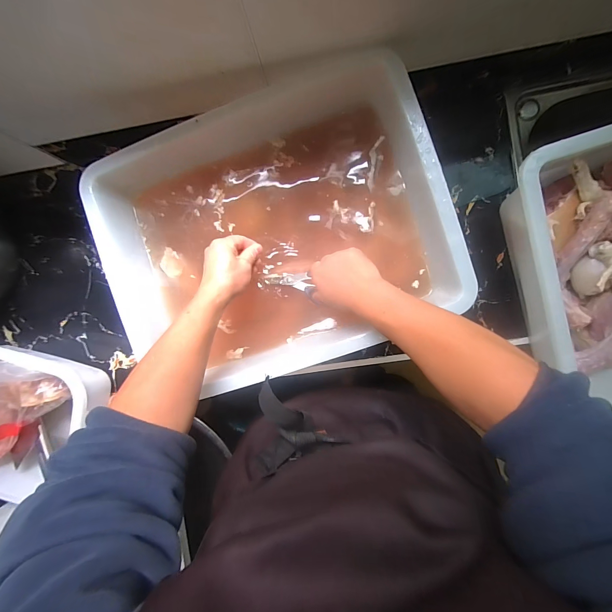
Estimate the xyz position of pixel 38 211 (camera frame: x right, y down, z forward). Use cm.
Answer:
(-50.2, -17.7, 60.3)

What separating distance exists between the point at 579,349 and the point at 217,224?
0.638m

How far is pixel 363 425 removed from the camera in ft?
1.307

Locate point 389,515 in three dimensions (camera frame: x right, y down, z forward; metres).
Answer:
(0.060, 0.151, 0.232)

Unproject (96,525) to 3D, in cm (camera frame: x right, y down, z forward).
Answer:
(-14.9, 15.6, 22.9)

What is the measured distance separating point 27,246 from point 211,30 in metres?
0.506

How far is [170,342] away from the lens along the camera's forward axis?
0.384 m

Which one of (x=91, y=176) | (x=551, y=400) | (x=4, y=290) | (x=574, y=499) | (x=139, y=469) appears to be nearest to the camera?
(x=574, y=499)

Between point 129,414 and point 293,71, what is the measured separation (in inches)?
18.95

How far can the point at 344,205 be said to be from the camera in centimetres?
52.5

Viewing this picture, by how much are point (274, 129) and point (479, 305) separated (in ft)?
1.532

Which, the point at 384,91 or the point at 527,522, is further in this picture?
the point at 384,91

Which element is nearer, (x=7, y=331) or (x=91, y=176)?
(x=91, y=176)

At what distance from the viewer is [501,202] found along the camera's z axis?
563 millimetres

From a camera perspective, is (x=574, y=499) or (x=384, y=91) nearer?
(x=574, y=499)

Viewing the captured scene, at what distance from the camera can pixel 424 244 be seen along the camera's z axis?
0.508 metres

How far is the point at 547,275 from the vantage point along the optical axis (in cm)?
42.5

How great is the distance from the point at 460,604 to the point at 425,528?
4.5cm

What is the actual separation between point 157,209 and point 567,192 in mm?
655

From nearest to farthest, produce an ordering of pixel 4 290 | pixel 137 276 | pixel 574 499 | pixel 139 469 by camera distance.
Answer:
1. pixel 574 499
2. pixel 139 469
3. pixel 137 276
4. pixel 4 290

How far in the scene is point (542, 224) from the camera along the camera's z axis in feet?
1.386

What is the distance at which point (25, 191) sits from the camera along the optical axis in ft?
1.892

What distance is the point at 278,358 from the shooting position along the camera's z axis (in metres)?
0.499
